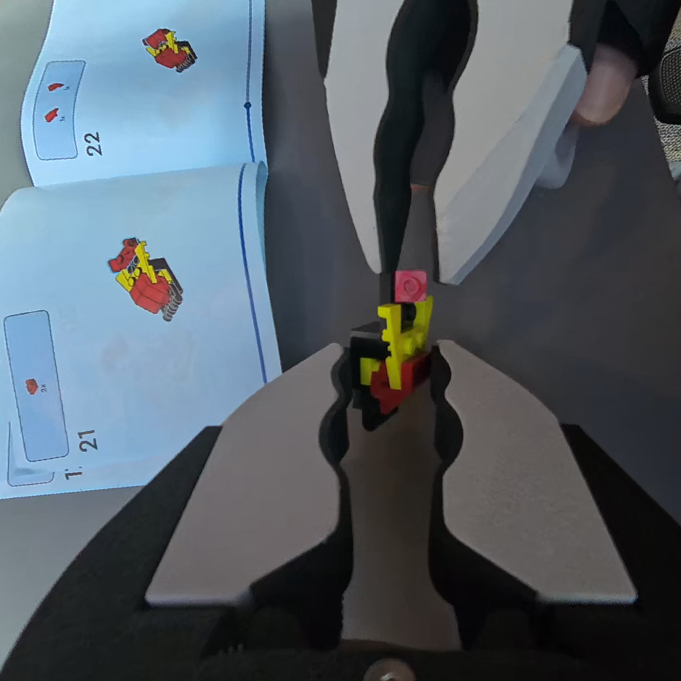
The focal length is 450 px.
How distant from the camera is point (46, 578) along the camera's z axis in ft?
0.55

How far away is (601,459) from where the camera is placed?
3.09 inches

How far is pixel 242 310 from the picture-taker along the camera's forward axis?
0.564 feet

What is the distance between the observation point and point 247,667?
0.162 ft

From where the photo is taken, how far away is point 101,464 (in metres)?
0.17

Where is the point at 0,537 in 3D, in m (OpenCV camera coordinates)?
(-0.121, 0.072, 0.173)

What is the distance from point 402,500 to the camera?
6.34 inches

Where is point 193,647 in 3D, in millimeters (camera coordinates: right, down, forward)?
(-18, 39, 56)

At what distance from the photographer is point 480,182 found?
4.16 inches

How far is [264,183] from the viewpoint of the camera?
20.9cm
